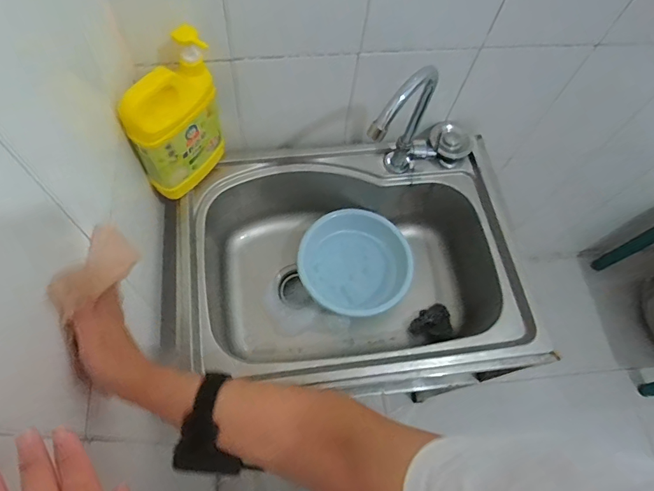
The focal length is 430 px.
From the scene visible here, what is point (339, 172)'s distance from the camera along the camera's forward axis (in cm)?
81.3

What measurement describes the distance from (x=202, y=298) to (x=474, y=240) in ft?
1.689

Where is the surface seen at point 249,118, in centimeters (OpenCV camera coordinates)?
(-14.3, -23.1, 76.9)

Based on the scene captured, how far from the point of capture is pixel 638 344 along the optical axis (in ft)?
4.925

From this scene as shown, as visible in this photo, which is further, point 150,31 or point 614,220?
point 614,220

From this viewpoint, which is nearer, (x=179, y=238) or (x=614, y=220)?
(x=179, y=238)

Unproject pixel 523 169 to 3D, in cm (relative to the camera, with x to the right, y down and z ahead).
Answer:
(66.2, -25.5, 148.1)

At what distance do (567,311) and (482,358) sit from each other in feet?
3.544

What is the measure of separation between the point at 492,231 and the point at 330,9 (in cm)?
46.5

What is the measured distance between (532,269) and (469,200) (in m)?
0.949

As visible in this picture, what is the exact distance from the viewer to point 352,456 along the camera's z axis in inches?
13.67

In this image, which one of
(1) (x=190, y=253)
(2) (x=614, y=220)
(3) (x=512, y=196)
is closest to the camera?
(1) (x=190, y=253)

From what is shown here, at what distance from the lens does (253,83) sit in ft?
2.333

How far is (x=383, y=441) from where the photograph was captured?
339mm

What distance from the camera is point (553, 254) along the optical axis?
5.408ft

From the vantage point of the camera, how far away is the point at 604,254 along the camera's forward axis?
1.552 m

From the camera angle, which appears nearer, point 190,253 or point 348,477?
point 348,477

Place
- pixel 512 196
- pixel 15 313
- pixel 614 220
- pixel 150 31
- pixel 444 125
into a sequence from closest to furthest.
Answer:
pixel 15 313, pixel 150 31, pixel 444 125, pixel 614 220, pixel 512 196

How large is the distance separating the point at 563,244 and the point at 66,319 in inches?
64.90

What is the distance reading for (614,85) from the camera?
3.403 feet

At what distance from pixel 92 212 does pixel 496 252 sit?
701 millimetres

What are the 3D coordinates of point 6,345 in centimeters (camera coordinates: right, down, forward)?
(-23.7, 7.4, 30.2)

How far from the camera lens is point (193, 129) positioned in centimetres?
64.6
